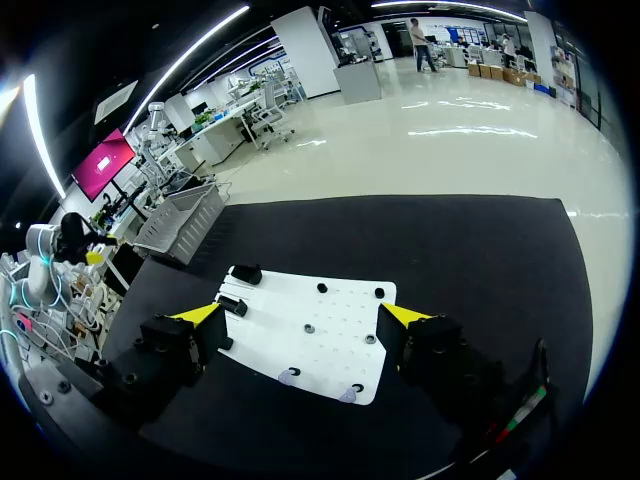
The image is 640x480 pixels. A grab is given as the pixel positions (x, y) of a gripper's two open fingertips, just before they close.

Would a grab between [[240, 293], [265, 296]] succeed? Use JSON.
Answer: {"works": false, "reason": "misses"}

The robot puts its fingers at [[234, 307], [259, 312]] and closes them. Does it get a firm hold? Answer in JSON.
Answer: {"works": true}

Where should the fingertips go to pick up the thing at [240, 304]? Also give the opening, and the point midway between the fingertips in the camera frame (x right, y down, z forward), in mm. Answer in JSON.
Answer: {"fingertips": [[238, 329], [252, 294]], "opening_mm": 63, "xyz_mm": [-98, 122, 306]}

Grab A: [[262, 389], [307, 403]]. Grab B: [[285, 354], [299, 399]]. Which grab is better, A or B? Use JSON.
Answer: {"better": "B", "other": "misses"}

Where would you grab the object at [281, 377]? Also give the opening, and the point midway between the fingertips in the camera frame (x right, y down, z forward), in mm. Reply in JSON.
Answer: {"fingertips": [[278, 370], [304, 380]], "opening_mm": 38, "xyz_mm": [-21, 173, 216]}

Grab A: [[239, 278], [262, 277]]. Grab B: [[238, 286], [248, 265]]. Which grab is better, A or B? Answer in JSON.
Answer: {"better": "B", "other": "too_narrow"}

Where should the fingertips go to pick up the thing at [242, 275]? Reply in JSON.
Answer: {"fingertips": [[241, 295], [260, 259]]}

